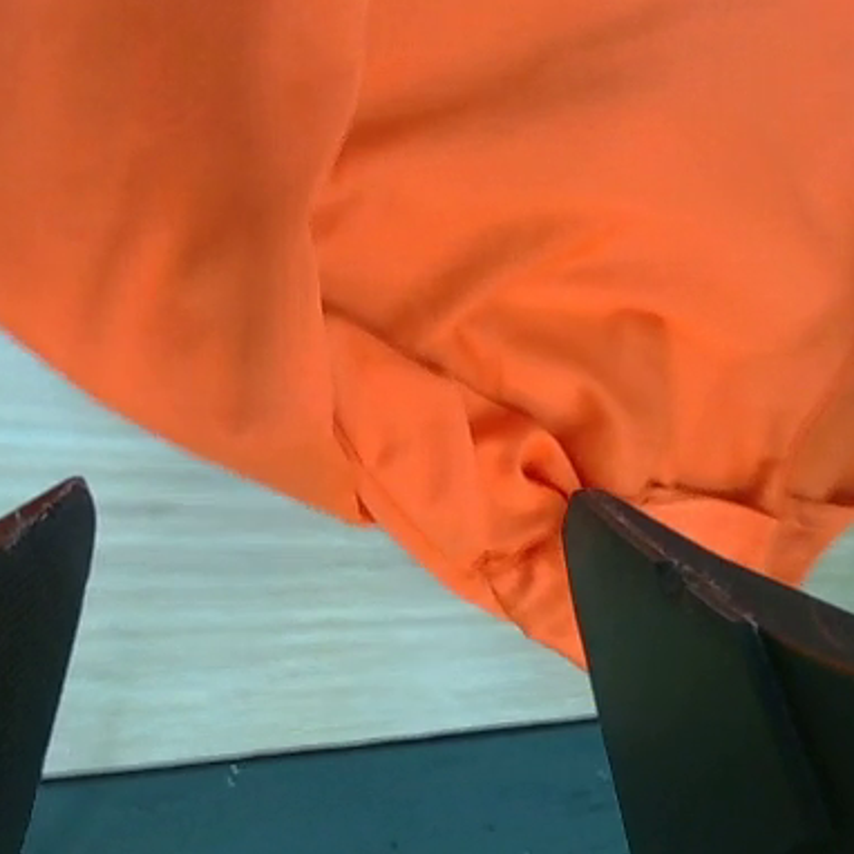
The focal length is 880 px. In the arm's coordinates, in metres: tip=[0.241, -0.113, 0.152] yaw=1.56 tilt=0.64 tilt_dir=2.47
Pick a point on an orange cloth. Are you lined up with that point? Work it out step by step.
Orange cloth: pixel (459, 188)
Going straight down, the gripper lands at: (166, 317)
Gap right in the picture ≈ 0.101 m
Gap up in the picture ≈ 0.028 m
Picture right, in the arm's axes = (cos(yaw), sin(yaw)) = (cos(1.56), sin(1.56)) = (0.011, 1.000)
Picture up, in the arm's axes = (-sin(yaw), cos(yaw)) = (-1.000, 0.011)
Move = gap right × picture right + gap up × picture up = 0.101 × (0.011, 1.000) + 0.028 × (-1.000, 0.011) = (-0.027, 0.101) m
New position = tip + move = (0.241, -0.113) + (-0.027, 0.101) = (0.214, -0.012) m
Distance to move = √((-0.027)² + 0.101²) = 0.105 m
Lined up (within 0.02 m)? 0.105 ≥ 0.02, so no
